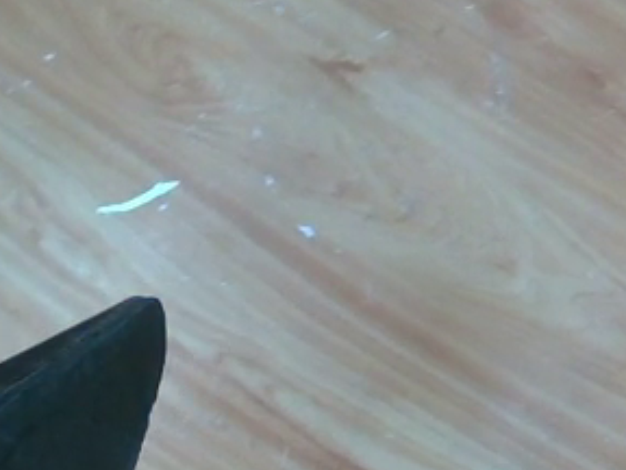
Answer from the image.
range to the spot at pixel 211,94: 0.371m.
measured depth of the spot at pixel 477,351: 0.349m.
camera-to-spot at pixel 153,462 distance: 0.360m.
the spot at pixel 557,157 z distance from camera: 0.351m.
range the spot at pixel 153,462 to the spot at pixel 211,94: 0.154m.
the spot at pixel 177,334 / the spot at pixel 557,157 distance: 0.176m.
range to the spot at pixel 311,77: 0.367m.
